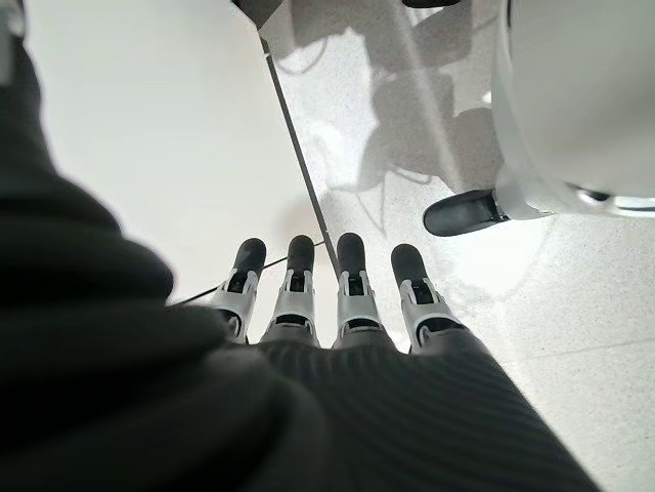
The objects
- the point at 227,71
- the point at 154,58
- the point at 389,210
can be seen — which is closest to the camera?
the point at 154,58

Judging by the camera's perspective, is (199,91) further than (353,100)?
No

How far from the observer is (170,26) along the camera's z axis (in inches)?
13.13

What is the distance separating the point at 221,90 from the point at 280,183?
0.14 meters

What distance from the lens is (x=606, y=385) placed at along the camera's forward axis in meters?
0.48

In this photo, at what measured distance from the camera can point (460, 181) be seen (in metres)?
0.52

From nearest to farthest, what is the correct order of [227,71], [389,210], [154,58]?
1. [154,58]
2. [227,71]
3. [389,210]

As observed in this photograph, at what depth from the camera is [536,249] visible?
1.627 feet

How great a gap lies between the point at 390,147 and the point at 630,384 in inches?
21.71

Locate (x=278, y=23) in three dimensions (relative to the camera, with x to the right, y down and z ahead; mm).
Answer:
(-41, -441, 595)

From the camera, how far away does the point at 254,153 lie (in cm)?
41.3

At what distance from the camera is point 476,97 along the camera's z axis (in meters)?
0.50

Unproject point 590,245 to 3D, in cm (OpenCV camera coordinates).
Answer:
(45.5, -0.5, 47.2)

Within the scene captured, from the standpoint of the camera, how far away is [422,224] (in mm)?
550

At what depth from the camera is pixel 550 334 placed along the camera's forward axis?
0.50 metres

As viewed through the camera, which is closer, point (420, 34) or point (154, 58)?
point (154, 58)

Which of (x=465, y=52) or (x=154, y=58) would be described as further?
(x=465, y=52)

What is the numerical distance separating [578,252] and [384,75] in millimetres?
435

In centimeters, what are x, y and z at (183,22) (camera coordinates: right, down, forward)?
(-13.7, -26.7, 35.8)

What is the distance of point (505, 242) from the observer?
51.0 centimetres

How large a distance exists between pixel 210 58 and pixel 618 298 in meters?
0.69

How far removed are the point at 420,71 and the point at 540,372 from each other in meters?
0.55

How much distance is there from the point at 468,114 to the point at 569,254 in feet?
0.92
